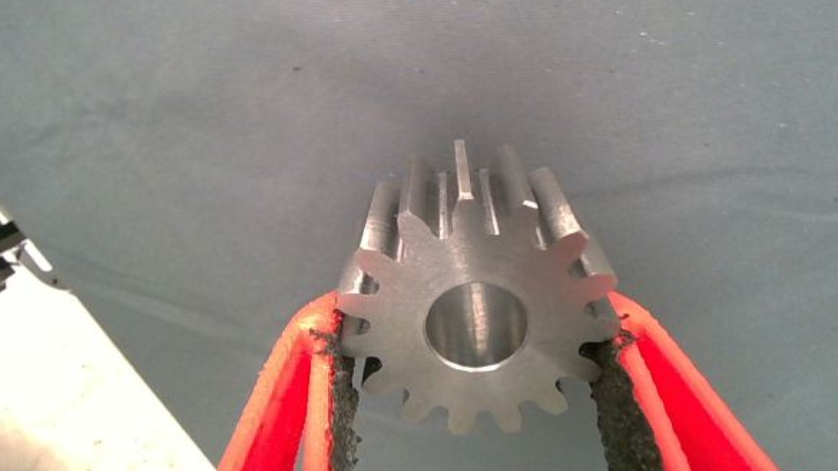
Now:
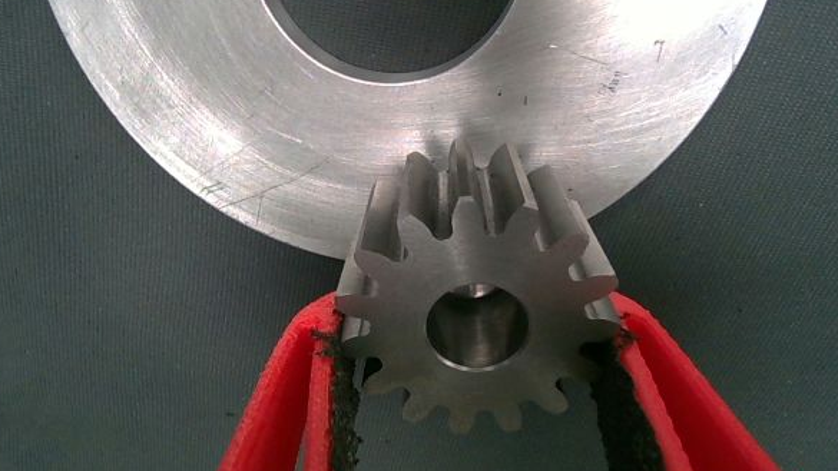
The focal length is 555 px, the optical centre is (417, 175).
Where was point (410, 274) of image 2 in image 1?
moved
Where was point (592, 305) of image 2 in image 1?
on the gripper
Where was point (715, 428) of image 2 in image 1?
on the gripper
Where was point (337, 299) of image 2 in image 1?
on the gripper
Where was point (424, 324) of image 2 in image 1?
on the gripper
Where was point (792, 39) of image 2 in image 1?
out of view
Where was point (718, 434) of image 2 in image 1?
on the gripper
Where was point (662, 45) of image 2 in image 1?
out of view
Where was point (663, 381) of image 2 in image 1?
on the gripper
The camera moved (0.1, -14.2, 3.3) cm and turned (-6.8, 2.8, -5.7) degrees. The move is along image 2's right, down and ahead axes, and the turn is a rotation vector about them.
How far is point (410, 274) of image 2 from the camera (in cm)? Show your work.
Match in image 1: it moved, so can't triangulate
Estimated depth ≈ 7.7 cm
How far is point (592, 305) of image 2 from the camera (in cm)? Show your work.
Match in image 1: it moves with the camera, so can't triangulate
Estimated depth ≈ 8.0 cm
